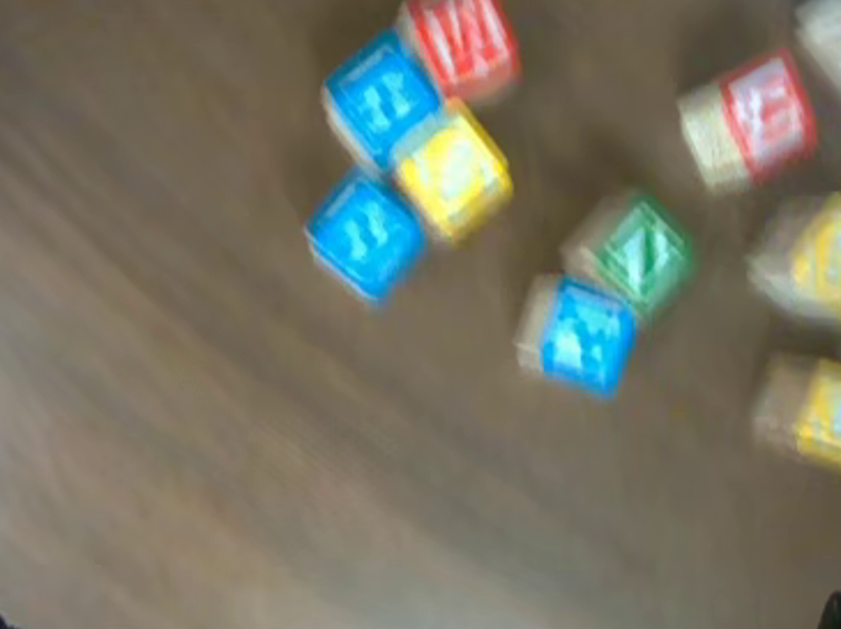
| breadth of the blue block at 588,339 | 32 millimetres |
| the blue-topped block at 383,97 - width | 35 millimetres |
| dist the blue-topped block at 383,97 to the blue block at 588,339 | 112 millimetres |
